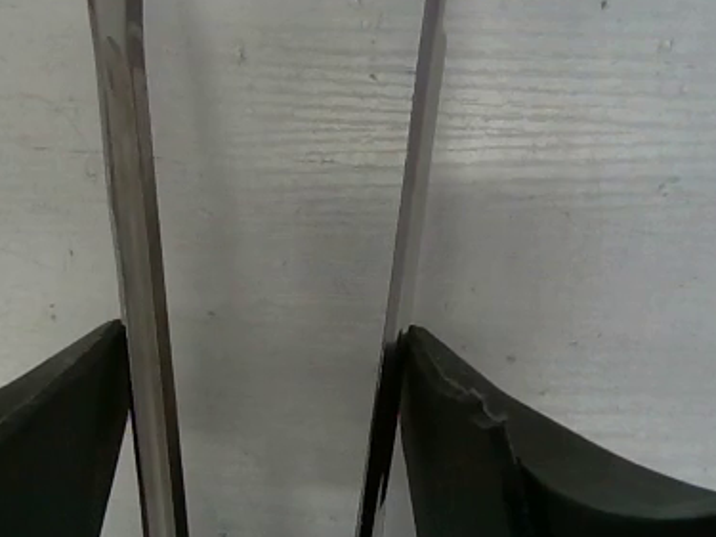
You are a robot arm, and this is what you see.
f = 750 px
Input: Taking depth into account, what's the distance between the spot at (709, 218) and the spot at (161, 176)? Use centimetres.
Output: In the real scene, the spot at (709, 218) and the spot at (161, 176) are separated by 12.5 centimeters, point to point.
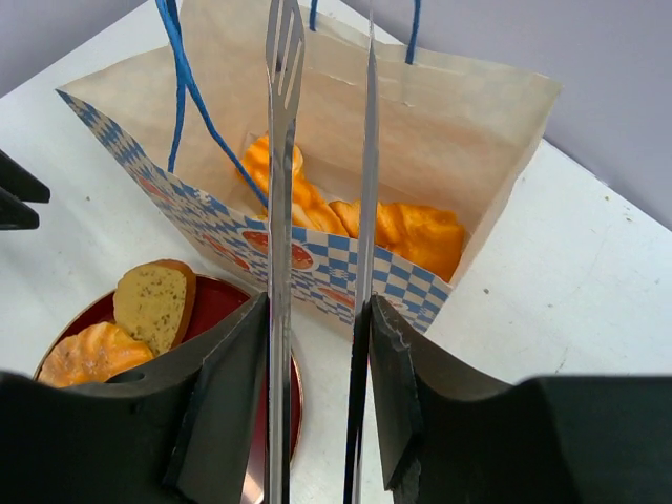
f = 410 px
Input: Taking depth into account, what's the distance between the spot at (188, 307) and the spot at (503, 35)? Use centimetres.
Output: In the real scene, the spot at (188, 307) and the spot at (503, 35) are separated by 49.4 centimeters, point to point.
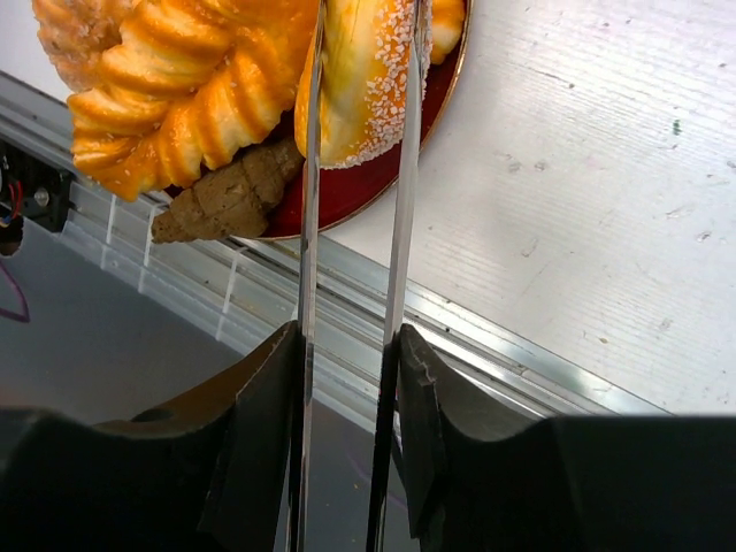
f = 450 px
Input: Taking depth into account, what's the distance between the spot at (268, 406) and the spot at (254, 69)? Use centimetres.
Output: In the real scene, the spot at (268, 406) and the spot at (254, 69) are separated by 22.1 centimeters, point to point.
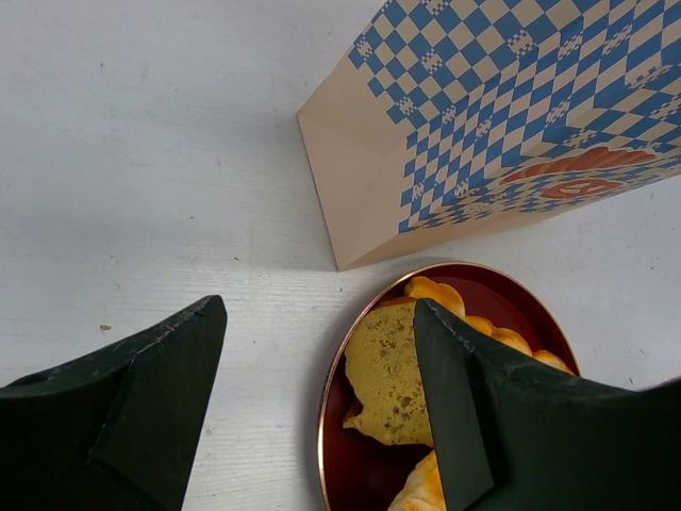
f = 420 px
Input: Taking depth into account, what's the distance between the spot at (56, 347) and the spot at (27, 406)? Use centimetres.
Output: In the real scene, the spot at (56, 347) and the spot at (27, 406) are separated by 26.7 centimeters, point to point.
